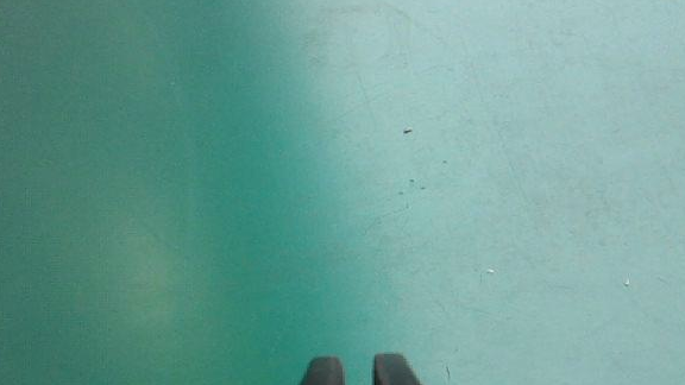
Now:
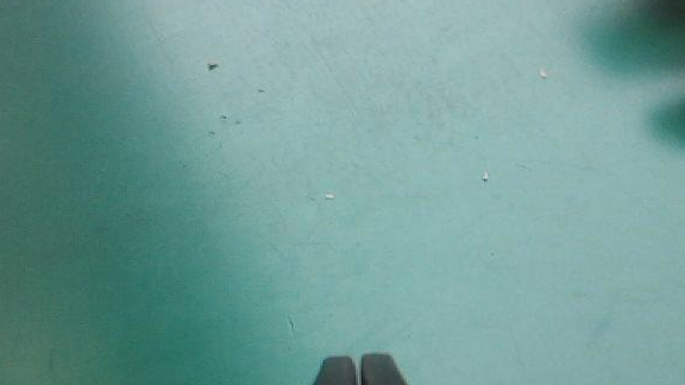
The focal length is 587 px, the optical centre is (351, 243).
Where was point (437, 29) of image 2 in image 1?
[607, 130]
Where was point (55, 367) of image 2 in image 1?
[270, 365]
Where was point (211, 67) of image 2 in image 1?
[405, 131]
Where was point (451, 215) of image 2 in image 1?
[591, 310]
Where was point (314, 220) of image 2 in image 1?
[475, 289]
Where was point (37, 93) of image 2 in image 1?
[266, 130]
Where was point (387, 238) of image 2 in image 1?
[533, 318]
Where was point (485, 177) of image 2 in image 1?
[627, 283]
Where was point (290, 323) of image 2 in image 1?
[447, 373]
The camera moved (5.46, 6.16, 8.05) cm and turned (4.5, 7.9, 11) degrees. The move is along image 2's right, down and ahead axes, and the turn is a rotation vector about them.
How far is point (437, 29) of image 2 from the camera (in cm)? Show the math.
Same point in image 1: (607, 130)
Lens distortion: small
Without the rotation = (607, 130) rotated by (-4.5, -7.9, -11) degrees = (493, 145)
Parallax in y = 145 - 29 = 116 px
Pixels from centre = 145 - 243 = -98 px
Depth = (focal length * move down - pixels from centre * move ahead) / parallax = (587 * 6.16 - (-98) * 8.05) / 116 = (3615.92 - (-788.9)) / 116 = 4404.82 / 116 = 38.0 cm
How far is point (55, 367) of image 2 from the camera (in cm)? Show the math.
Same point in image 1: (270, 365)
Lens distortion: small
Without the rotation = (270, 365) rotated by (-4.5, -7.9, -11) degrees = (214, 440)
Parallax in x = 214 - 55 = 159 px
Pixels from centre = 214 - 351 = -137 px
Depth = (focal length * move right - pixels from centre * move ahead) / parallax = (587 * 5.46 - (-137) * 8.05) / 159 = (3205.02 - (-1102.85)) / 159 = 4307.87 / 159 = 27.1 cm
